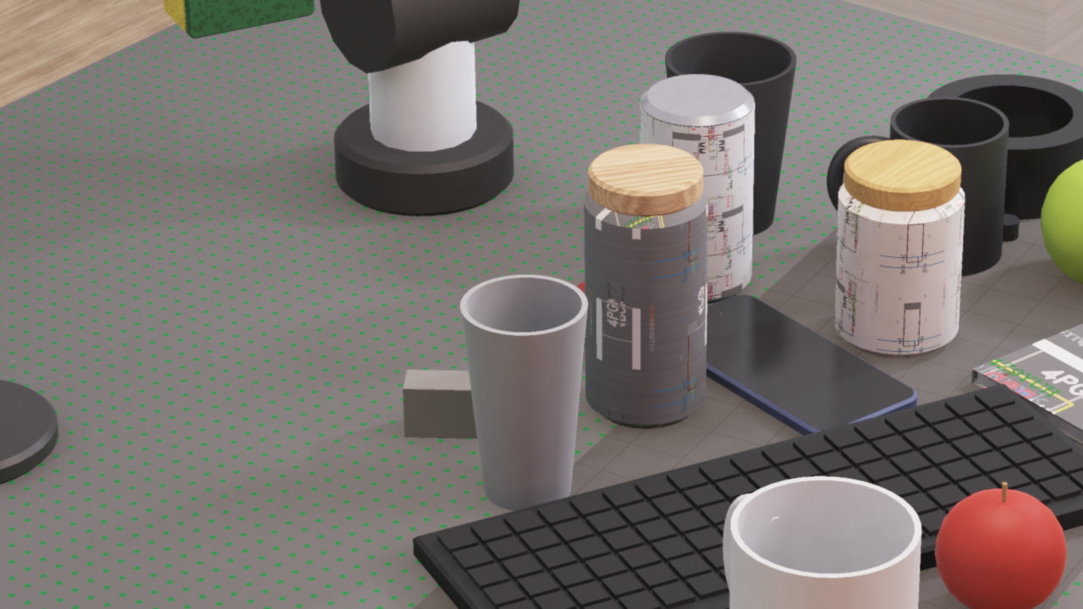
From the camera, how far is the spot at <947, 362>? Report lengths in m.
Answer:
1.97 m
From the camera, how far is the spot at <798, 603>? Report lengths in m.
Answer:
1.59 m
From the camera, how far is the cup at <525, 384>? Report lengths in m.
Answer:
1.79 m
